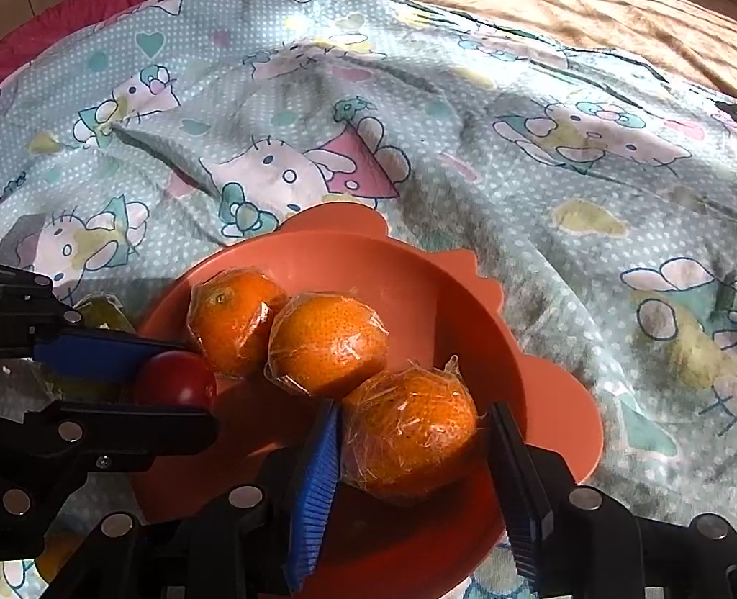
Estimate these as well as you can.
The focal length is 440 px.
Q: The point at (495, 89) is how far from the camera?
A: 10.8 inches.
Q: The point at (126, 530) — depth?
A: 2.6 inches.
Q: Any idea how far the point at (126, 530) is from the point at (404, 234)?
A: 6.3 inches.
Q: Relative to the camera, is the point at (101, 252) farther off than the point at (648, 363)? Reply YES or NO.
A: YES.
